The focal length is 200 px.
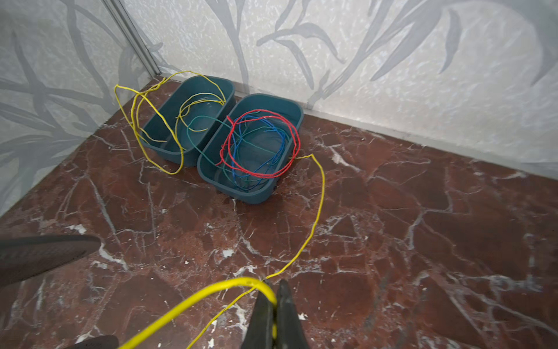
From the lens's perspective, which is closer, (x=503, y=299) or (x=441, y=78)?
(x=503, y=299)

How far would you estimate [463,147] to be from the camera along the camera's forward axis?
0.432 meters

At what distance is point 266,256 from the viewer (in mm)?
355

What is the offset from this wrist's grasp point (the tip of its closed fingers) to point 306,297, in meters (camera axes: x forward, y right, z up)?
(0.223, 0.058, -0.134)

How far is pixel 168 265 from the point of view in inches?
14.41

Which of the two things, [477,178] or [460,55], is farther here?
[477,178]

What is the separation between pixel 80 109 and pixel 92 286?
500 mm

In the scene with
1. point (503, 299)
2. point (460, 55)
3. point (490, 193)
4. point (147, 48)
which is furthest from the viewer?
point (147, 48)

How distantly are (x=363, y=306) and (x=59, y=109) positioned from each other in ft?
2.804

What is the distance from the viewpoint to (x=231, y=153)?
467 millimetres

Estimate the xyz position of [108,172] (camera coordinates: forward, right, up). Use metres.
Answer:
(0.497, -0.414, 0.009)

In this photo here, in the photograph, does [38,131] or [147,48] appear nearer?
[38,131]

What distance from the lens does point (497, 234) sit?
33.1 centimetres

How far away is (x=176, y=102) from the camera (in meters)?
0.529

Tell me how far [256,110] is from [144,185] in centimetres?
31.6

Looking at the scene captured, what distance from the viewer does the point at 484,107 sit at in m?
0.370

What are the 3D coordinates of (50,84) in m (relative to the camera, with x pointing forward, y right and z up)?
(0.518, -0.584, 0.228)

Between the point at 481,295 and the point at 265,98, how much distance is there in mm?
509

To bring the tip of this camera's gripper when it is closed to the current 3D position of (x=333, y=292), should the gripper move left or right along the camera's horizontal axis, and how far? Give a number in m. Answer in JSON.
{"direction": "right", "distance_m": 0.101}

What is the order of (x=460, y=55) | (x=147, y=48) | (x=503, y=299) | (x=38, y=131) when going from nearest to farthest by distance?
(x=503, y=299) → (x=460, y=55) → (x=38, y=131) → (x=147, y=48)

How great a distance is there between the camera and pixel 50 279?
0.378 m

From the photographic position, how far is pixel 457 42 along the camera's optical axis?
321mm

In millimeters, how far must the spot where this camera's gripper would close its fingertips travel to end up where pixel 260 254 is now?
277

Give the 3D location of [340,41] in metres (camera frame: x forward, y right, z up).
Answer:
(0.397, 0.139, 0.254)

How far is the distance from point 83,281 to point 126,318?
12.3cm

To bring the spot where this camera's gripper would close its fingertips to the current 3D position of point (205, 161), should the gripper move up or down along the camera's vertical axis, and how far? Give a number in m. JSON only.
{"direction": "up", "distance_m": 0.078}

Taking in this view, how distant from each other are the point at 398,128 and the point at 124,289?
2.159 ft
